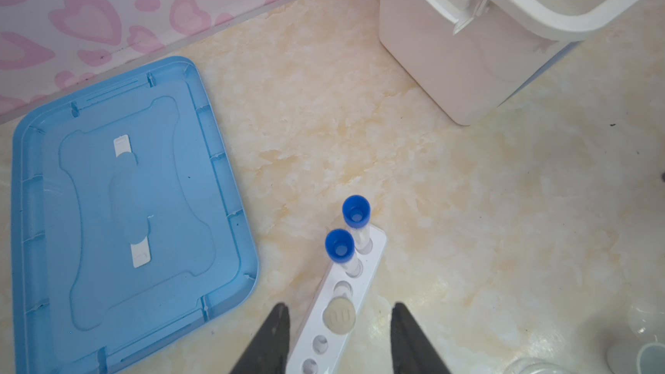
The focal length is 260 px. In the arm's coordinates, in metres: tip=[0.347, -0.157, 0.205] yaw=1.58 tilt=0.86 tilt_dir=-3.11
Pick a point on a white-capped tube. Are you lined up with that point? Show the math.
White-capped tube: at (339, 316)
Where the gripper would land if lowered vertically: (337, 310)
Error right in the picture ≈ 0.001 m
Error up in the picture ≈ -0.003 m
Picture right, in the arm's axes = (cos(yaw), sin(yaw)) = (cos(1.58), sin(1.58)) = (-0.009, 1.000)
Picture up, in the arm's axes = (-sin(yaw), cos(yaw)) = (-1.000, -0.009)
Move = error right × picture right + error up × picture up = 0.001 × (-0.009, 1.000) + (-0.003) × (-1.000, -0.009) = (0.003, 0.001) m
Target = tip + move = (0.347, -0.157) + (0.003, 0.001) = (0.350, -0.156) m
Distance to move = √(0.003² + 0.001²) = 0.003 m
Lined up (within 0.02 m)? 0.003 < 0.02, so yes
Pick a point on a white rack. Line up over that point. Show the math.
White rack: at (337, 351)
Where the gripper would land if lowered vertically: (337, 310)
Error right in the picture ≈ -0.001 m
Error up in the picture ≈ -0.038 m
Picture right, in the arm's axes = (cos(yaw), sin(yaw)) = (cos(1.58), sin(1.58)) = (-0.009, 1.000)
Picture up, in the arm's axes = (-sin(yaw), cos(yaw)) = (-1.000, -0.009)
Move = error right × picture right + error up × picture up = -0.001 × (-0.009, 1.000) + (-0.038) × (-1.000, -0.009) = (0.038, -0.001) m
Target = tip + move = (0.347, -0.157) + (0.038, -0.001) = (0.385, -0.158) m
Distance to move = √(0.038² + (-0.001)²) = 0.038 m
Lined up already (within 0.02 m)? 0.038 ≥ 0.02, so no
